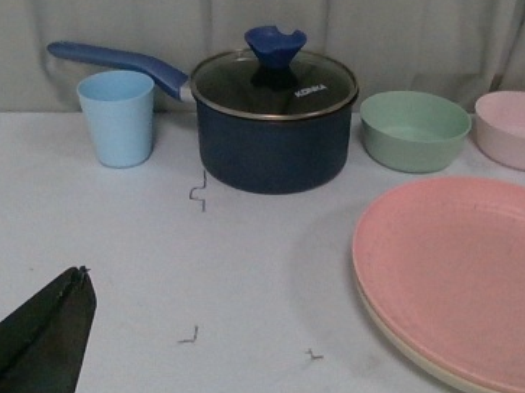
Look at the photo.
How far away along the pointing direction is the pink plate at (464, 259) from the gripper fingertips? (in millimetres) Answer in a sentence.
Counting only the direction the gripper points, the pink plate at (464, 259) is ahead of the jaw tips by 294 mm.
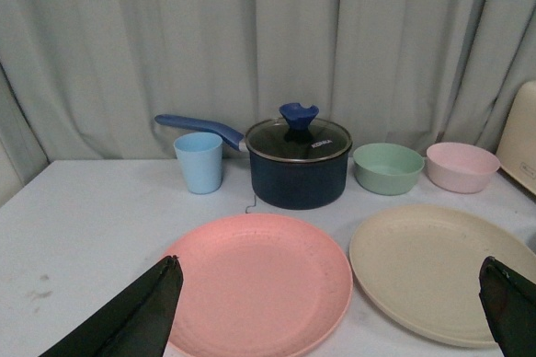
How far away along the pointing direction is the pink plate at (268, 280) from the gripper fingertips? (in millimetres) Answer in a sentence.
Counting only the direction the gripper points, the pink plate at (268, 280) is ahead of the jaw tips by 248 mm.
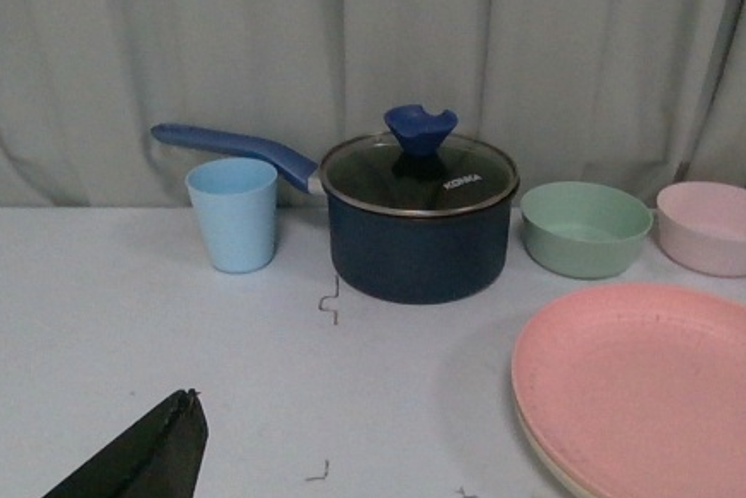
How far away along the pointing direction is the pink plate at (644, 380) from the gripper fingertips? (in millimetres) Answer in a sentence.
Counting only the direction the gripper points, the pink plate at (644, 380) is ahead of the jaw tips by 294 mm.
